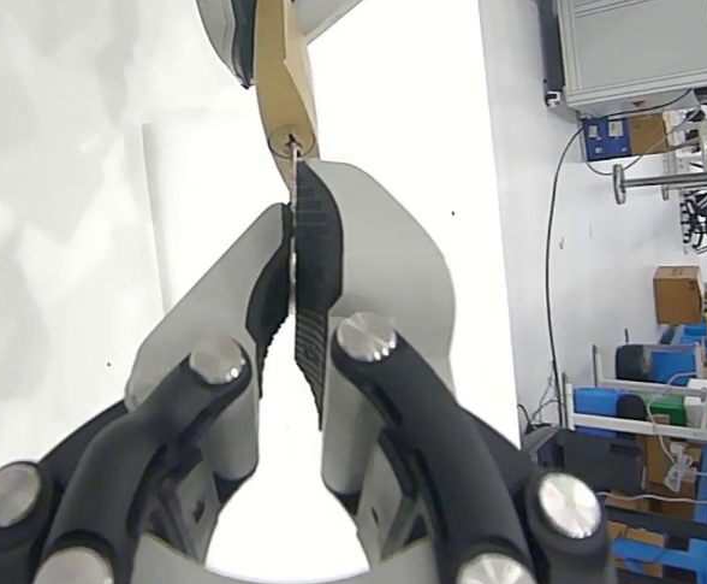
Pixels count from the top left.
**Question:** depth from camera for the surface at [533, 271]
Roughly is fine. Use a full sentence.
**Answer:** The surface at [533, 271] sits 264cm from the camera.

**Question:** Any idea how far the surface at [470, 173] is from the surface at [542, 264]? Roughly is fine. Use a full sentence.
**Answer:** The distance from the surface at [470, 173] to the surface at [542, 264] is 237cm.

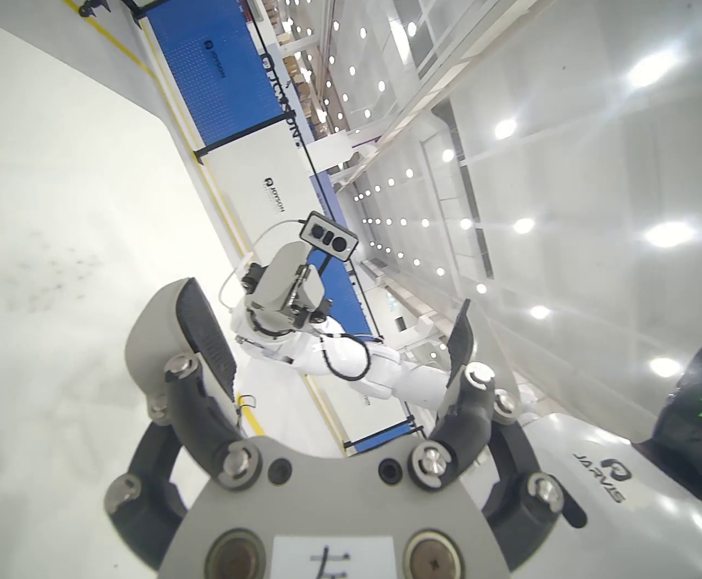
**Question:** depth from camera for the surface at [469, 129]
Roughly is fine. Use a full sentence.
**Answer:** The surface at [469, 129] sits 501cm from the camera.

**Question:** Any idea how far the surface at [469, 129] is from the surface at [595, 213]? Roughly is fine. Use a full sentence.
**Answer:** The distance from the surface at [469, 129] to the surface at [595, 213] is 262cm.

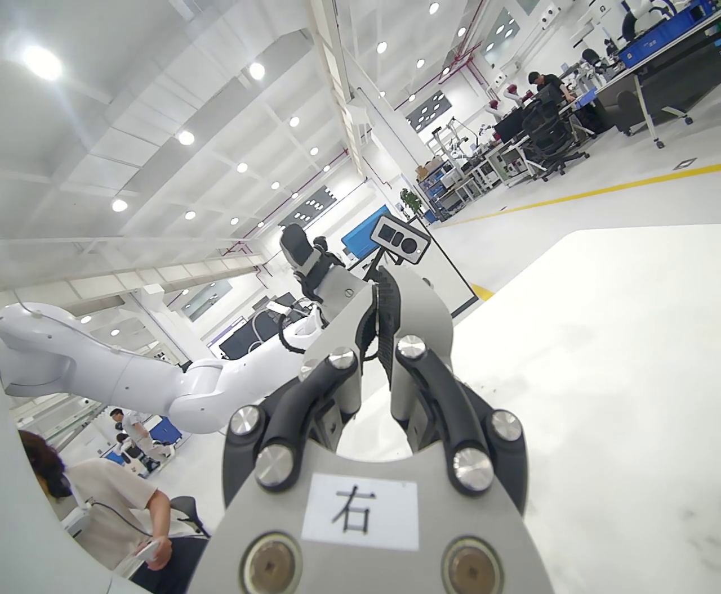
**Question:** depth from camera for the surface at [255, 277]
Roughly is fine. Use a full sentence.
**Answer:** The surface at [255, 277] sits 576cm from the camera.

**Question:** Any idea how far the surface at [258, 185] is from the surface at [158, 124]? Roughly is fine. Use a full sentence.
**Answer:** The distance from the surface at [258, 185] to the surface at [158, 124] is 238cm.

